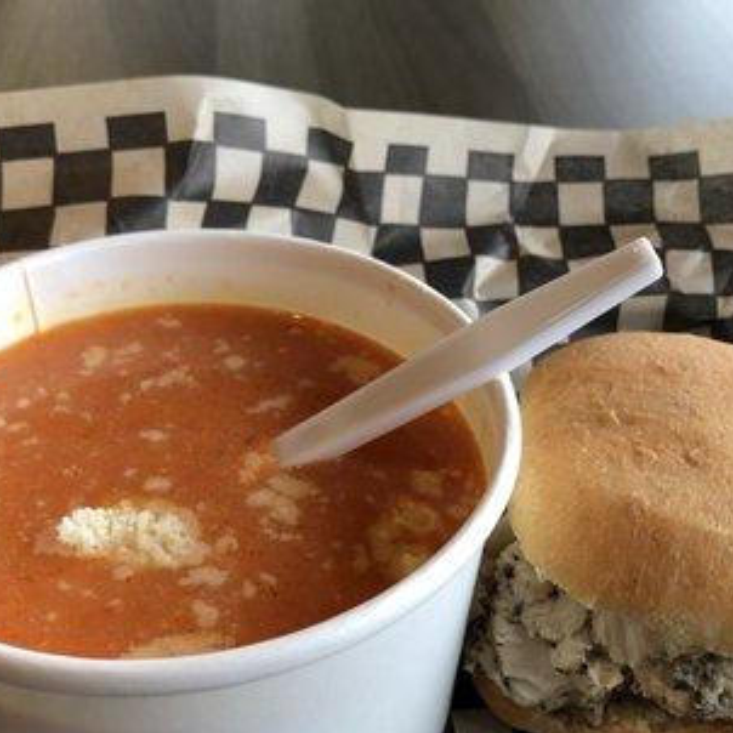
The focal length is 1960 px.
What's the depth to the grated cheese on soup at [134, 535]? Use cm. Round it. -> 32 cm
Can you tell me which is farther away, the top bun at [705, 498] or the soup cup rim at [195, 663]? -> the top bun
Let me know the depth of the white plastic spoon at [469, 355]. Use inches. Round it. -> 13 in
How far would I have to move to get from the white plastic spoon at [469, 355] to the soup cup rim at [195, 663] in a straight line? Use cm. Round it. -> 7 cm
